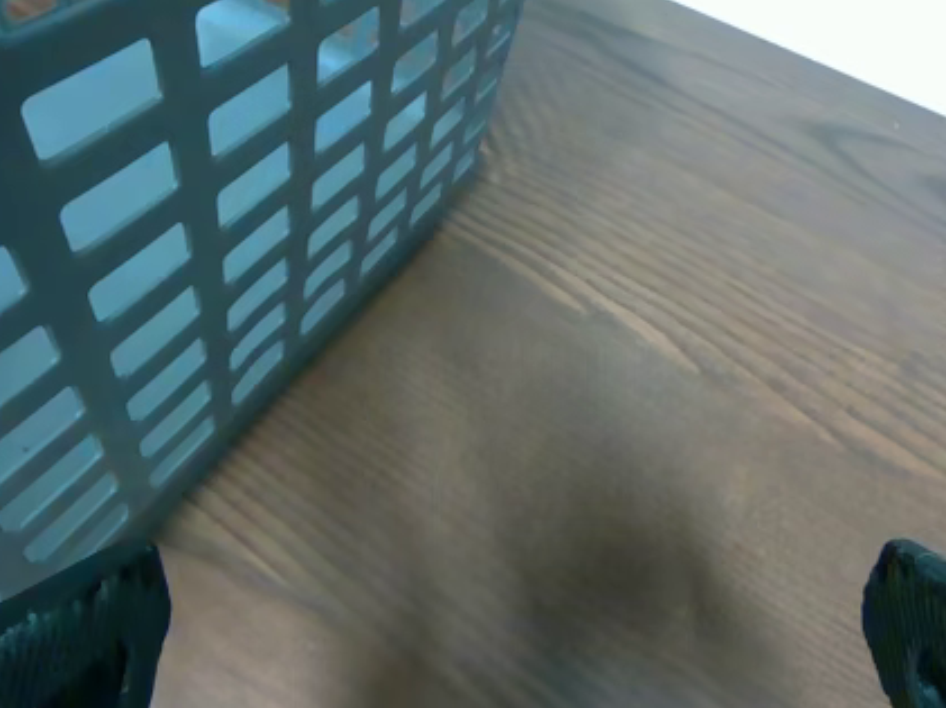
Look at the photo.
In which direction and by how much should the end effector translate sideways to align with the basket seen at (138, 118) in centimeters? left by 6.7
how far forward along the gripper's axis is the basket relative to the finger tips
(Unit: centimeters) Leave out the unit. 6.4
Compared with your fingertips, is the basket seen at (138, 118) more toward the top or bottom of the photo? top
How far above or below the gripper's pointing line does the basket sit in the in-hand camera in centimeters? up by 4.8
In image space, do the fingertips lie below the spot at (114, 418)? yes
